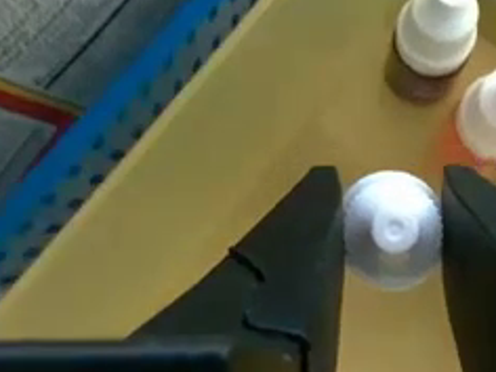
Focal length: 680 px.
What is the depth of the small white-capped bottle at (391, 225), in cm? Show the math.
Real size ≈ 1.7 cm
Edge pixels: (391, 171), (391, 288)
Apparent size = 288 - 171 = 117 px
Distance from the camera = focal length × real size / apparent size = 680 × 1.7 / 117 = 9.9 cm
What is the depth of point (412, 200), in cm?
9.8
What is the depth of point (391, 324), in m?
0.16
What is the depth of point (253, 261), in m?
0.07
